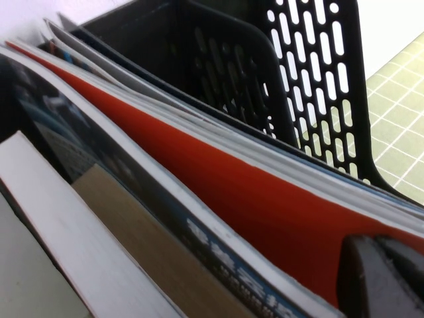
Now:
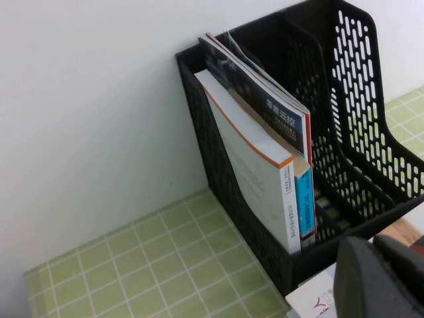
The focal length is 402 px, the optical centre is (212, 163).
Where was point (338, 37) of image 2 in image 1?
[273, 30]
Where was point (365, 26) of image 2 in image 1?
[333, 4]
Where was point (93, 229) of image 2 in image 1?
out of view
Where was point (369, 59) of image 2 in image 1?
[340, 63]
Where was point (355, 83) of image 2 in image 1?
[310, 104]
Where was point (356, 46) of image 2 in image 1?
[311, 42]
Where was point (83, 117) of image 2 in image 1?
out of view
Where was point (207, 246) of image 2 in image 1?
out of view
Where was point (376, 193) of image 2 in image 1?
hidden
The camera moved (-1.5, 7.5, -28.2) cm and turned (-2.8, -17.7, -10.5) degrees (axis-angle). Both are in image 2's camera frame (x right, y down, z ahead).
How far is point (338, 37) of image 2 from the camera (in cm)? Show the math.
Match in image 1: (273, 30)
Lens distortion: small
With the camera's turn undone = (273, 30) rotated by (2.8, 17.7, 10.5) degrees = (443, 19)
Parallax in x = 443 - 338 = 105 px
Pixels from centre = 443 - 212 = 231 px
Depth = (focal length * move right - pixels from centre * move ahead) / parallax = (402 * (-1.5) - 231 * (-28.2)) / 105 = (-603 - (-6514.2)) / 105 = 5911.2 / 105 = 56.3 cm
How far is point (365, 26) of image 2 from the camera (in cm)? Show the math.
Match in image 1: (333, 4)
Lens distortion: small
With the camera's turn undone = (333, 4) rotated by (2.8, 17.7, 10.5) degrees = (529, -7)
Parallax in x = 529 - 365 = 164 px
Pixels from centre = 529 - 212 = 317 px
Depth = (focal length * move right - pixels from centre * move ahead) / parallax = (402 * (-1.5) - 317 * (-28.2)) / 164 = (-603 - (-8939.4)) / 164 = 8336.4 / 164 = 50.8 cm
